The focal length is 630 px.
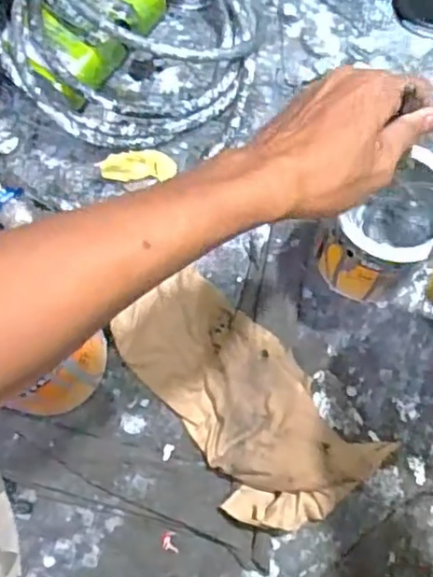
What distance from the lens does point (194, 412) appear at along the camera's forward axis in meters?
0.598

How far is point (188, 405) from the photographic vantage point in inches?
23.63

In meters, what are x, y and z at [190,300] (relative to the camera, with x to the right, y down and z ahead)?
(-0.026, 0.012, 0.632)

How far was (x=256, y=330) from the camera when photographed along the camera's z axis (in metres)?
0.619

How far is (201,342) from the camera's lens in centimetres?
61.9

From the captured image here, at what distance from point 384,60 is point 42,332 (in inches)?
24.44

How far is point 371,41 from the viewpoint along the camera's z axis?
2.410 ft

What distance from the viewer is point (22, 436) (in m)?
0.601

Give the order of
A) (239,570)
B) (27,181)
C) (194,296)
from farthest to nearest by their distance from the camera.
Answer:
(27,181) → (194,296) → (239,570)

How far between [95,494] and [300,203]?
390 mm

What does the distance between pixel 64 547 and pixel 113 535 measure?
47 millimetres

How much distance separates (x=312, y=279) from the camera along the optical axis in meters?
0.649

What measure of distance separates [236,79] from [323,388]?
0.353 m

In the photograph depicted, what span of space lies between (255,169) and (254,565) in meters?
0.404

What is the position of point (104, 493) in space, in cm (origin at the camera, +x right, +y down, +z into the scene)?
(-10.6, 19.3, 59.3)

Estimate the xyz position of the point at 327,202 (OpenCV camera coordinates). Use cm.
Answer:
(6.0, -4.7, 34.1)

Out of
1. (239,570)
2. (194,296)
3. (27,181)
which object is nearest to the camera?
(239,570)

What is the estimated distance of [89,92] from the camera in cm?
65.1

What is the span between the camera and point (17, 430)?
23.66 inches

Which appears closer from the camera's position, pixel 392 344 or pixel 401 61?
pixel 392 344

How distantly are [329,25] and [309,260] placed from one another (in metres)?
0.300

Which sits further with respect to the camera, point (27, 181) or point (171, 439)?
point (27, 181)
